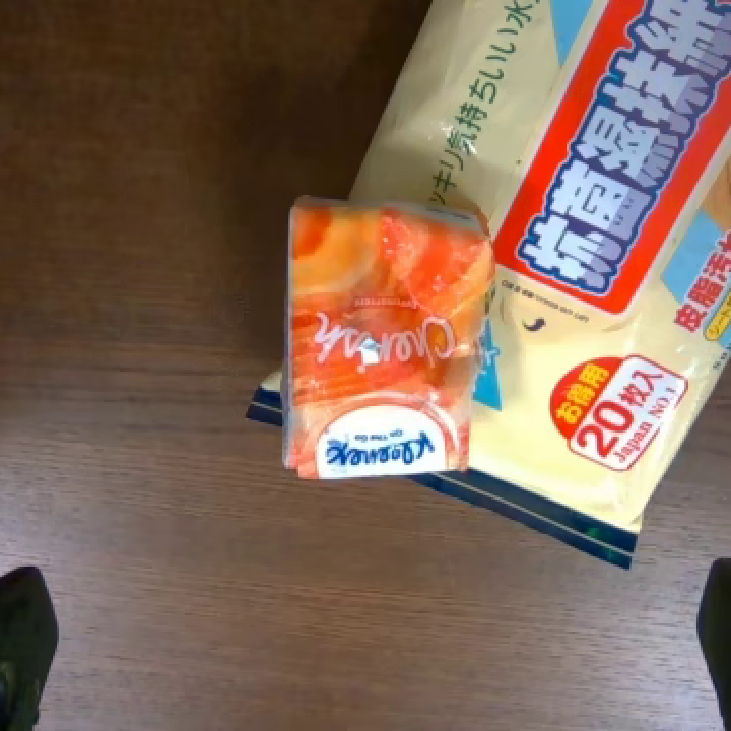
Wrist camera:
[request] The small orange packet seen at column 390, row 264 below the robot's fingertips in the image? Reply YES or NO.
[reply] NO
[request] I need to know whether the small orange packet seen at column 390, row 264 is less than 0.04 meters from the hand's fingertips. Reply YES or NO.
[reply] NO
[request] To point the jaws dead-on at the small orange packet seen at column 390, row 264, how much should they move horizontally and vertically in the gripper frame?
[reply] right by 0.003 meters and up by 0.021 meters
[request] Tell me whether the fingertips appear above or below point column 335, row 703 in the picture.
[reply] above
